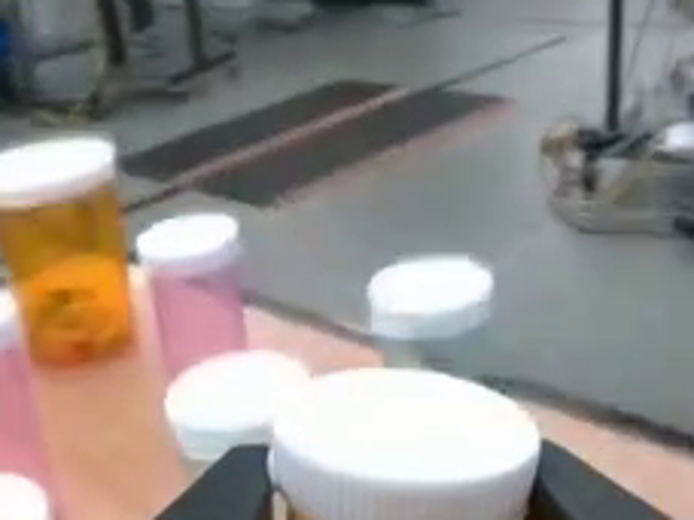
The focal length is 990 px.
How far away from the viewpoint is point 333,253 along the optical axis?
2896 millimetres

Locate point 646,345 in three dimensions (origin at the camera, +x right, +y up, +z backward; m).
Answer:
(0.679, -0.197, -2.275)

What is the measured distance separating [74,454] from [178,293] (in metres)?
0.063

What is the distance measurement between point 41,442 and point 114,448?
0.044 meters

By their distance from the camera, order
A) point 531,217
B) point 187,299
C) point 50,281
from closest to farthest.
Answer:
point 187,299 → point 50,281 → point 531,217

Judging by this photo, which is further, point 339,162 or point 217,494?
point 339,162

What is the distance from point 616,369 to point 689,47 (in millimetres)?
1909

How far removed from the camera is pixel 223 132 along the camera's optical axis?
412.2cm

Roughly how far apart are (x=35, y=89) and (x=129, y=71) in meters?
0.463

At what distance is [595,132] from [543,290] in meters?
0.878

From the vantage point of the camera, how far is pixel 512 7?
5582 mm

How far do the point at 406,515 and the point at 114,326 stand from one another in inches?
9.99

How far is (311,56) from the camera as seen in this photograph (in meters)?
5.117

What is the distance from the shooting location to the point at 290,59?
516.6 cm

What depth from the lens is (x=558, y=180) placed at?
316.7cm

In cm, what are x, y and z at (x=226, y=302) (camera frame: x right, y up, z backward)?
(-3.2, -1.1, -25.8)

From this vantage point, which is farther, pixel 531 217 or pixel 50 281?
pixel 531 217

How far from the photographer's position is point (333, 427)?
0.094m

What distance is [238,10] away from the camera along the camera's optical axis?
577.9 cm

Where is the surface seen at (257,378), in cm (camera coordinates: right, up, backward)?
(-1.7, -2.2, -18.3)

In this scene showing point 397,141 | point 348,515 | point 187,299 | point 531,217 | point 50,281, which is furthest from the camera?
point 397,141

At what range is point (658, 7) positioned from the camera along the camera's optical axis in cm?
363.2

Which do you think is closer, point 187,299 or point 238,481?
point 238,481
